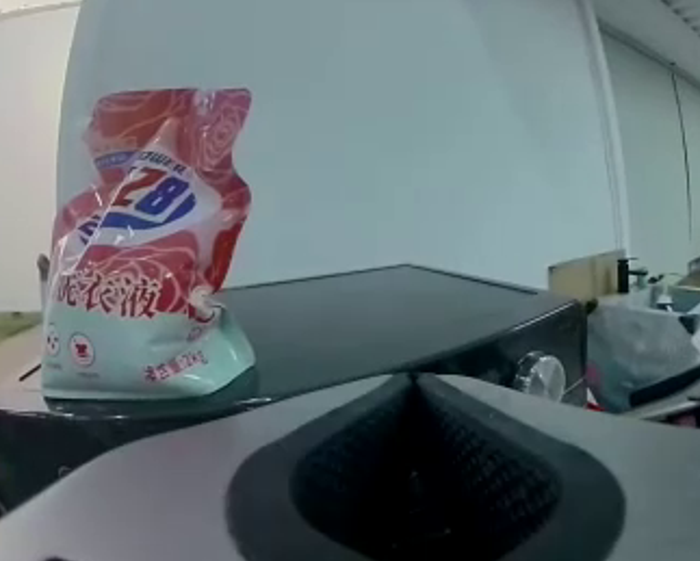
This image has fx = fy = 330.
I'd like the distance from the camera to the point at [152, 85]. I'd estimate 81cm.
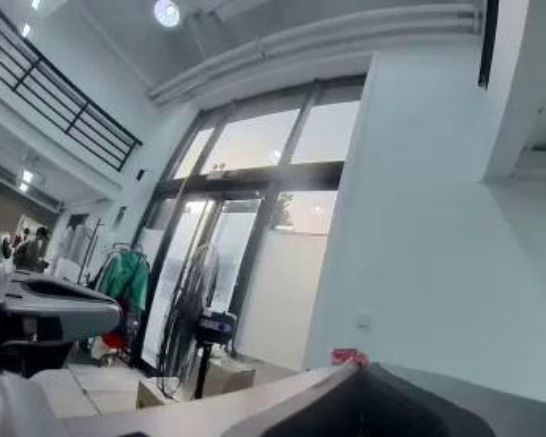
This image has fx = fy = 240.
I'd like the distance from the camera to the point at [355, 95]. I'd estimate 305cm.
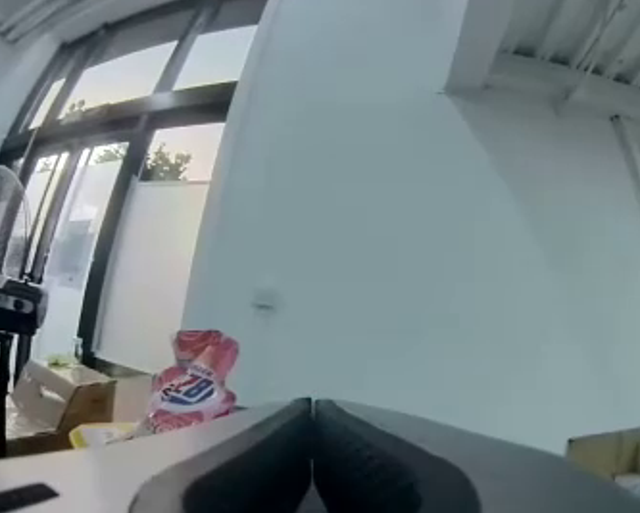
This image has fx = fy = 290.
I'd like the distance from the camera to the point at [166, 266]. I'd estimate 171cm.
